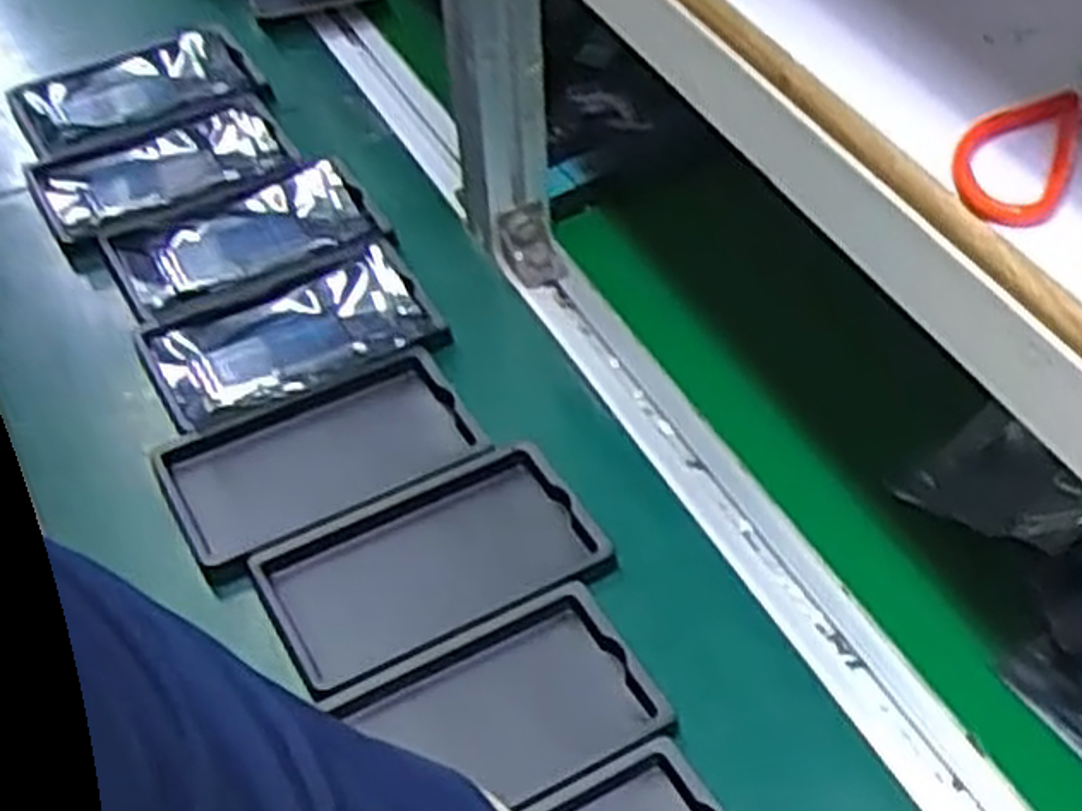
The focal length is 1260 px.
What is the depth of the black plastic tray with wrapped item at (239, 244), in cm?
76.8
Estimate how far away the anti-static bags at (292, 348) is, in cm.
72.0
